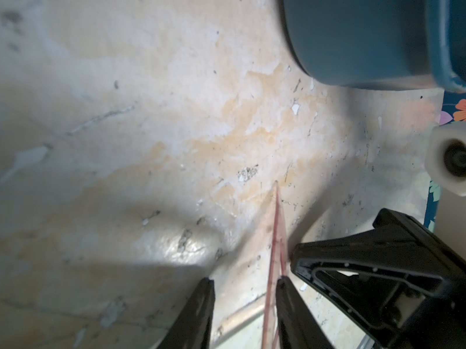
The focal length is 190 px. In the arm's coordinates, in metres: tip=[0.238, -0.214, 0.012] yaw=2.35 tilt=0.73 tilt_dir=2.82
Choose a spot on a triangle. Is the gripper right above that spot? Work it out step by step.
Triangle: pixel (277, 238)
Where the gripper would land: (247, 285)
Error right in the image ≈ 0.028 m
Error up in the image ≈ 0.011 m
Image right, in the arm's axes = (cos(yaw), sin(yaw)) = (cos(2.35), sin(2.35)) = (-0.703, 0.711)
Image up, in the arm's axes = (-sin(yaw), cos(yaw)) = (-0.711, -0.703)
Move = error right * image right + error up * image up = 0.028 * (-0.703, 0.711) + 0.011 * (-0.711, -0.703) = (-0.028, 0.012) m
New position = tip + move = (0.238, -0.214) + (-0.028, 0.012) = (0.210, -0.202) m
Length of the move = sqrt((-0.028)^2 + 0.012^2) = 0.030 m
Lined up (within 0.02 m)? 0.030 >= 0.02, so no
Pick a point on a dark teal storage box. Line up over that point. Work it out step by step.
Dark teal storage box: pixel (370, 45)
Where the gripper would land: (247, 285)
Error right in the image ≈ 0.038 m
Error up in the image ≈ 0.099 m
Image right, in the arm's axes = (cos(yaw), sin(yaw)) = (cos(2.35), sin(2.35)) = (-0.703, 0.711)
Image up, in the arm's axes = (-sin(yaw), cos(yaw)) = (-0.711, -0.703)
Move = error right * image right + error up * image up = 0.038 * (-0.703, 0.711) + 0.099 * (-0.711, -0.703) = (-0.097, -0.043) m
New position = tip + move = (0.238, -0.214) + (-0.097, -0.043) = (0.141, -0.257) m
Length of the move = sqrt((-0.097)^2 + (-0.043)^2) = 0.106 m
Already lined up (within 0.02 m)? 0.106 >= 0.02, so no
